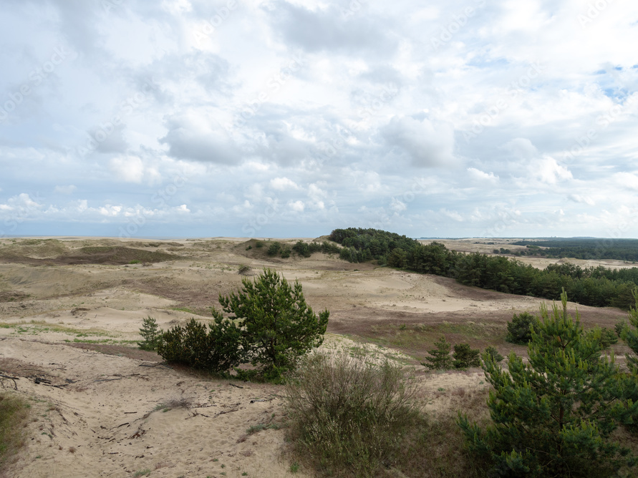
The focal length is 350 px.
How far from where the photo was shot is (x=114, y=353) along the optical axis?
1476cm

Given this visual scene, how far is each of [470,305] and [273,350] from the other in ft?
94.5

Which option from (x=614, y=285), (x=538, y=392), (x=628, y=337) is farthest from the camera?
(x=614, y=285)

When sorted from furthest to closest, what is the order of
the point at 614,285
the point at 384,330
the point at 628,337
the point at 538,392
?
the point at 614,285 → the point at 384,330 → the point at 628,337 → the point at 538,392

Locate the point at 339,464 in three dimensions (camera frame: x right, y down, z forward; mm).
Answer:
(376, 4319, 6699)

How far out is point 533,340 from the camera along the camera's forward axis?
7.32m

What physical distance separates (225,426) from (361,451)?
3613 millimetres

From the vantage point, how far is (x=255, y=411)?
9.17 meters

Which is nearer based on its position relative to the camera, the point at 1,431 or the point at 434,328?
the point at 1,431

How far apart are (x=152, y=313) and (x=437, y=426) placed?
76.0 feet

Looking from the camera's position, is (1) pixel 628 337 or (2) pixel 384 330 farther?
(2) pixel 384 330

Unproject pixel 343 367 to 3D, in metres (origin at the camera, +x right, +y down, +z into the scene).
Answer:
(0.53, 2.85, 7.76)

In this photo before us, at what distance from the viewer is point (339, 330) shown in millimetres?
24603

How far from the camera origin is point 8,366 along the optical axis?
37.4 ft

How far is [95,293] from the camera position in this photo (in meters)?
31.9

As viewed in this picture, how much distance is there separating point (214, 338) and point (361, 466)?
25.1ft

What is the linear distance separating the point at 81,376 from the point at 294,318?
7.68 meters

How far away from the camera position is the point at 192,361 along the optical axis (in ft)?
42.7

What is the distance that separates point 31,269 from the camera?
36875 millimetres

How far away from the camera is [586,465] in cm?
596

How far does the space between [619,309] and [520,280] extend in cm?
879

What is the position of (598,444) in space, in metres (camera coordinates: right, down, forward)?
(4.38, 3.22, 5.65)
